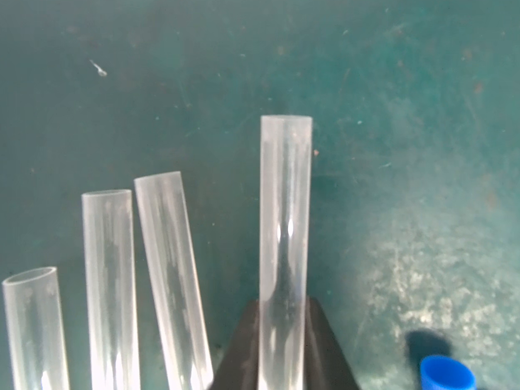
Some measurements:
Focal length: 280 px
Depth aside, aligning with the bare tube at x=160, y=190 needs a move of 4.5 cm left and 3.4 cm up.
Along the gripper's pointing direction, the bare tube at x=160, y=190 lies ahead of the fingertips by 2.5 cm.
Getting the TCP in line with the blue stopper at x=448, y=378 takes 5.2 cm right and 0.8 cm down.
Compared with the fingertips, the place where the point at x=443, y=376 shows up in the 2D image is lower.
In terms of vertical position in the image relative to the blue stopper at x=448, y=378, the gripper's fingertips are further up.
